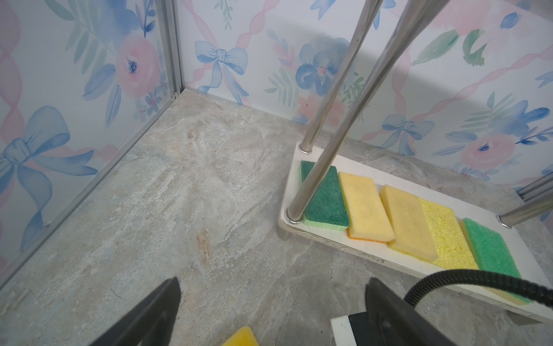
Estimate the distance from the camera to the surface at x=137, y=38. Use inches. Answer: 16.2 inches
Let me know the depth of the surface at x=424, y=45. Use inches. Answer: 17.6 inches
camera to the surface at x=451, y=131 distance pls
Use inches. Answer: 22.6 inches
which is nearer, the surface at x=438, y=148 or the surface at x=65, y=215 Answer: the surface at x=65, y=215
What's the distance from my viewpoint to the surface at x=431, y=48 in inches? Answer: 17.7 inches
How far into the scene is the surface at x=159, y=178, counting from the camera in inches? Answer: 14.3 inches
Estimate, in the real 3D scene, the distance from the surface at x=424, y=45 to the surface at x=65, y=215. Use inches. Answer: 30.4 inches
